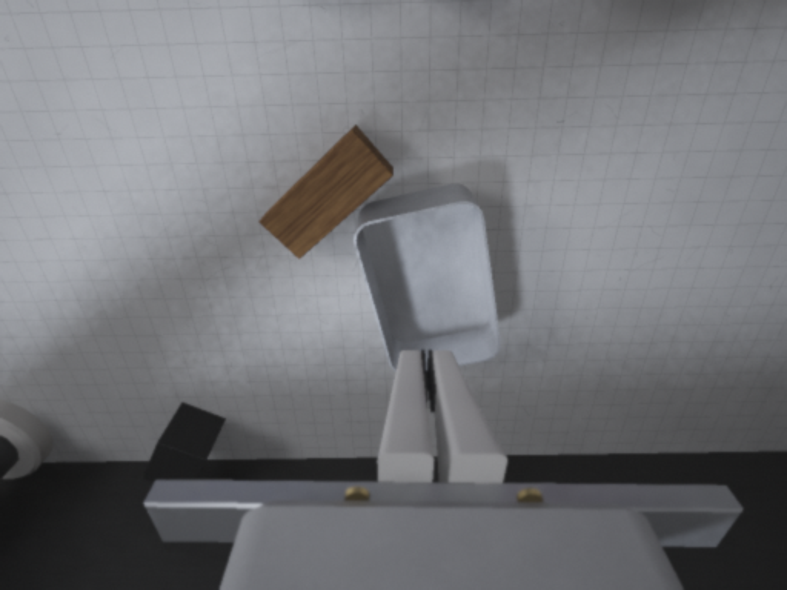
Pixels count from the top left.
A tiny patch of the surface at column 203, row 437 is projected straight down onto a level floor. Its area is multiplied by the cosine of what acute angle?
90 degrees
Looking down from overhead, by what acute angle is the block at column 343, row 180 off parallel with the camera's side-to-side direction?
41 degrees
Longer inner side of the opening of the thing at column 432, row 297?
5 inches
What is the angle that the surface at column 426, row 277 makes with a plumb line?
90 degrees
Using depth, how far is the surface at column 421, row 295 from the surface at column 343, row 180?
4 inches
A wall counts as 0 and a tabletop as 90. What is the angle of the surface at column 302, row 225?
90 degrees
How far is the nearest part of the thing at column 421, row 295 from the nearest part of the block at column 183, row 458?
7 inches
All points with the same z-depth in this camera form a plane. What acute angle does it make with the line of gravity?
61 degrees
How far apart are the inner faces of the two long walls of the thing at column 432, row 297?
3 inches
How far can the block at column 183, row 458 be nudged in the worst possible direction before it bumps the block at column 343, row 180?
8 inches
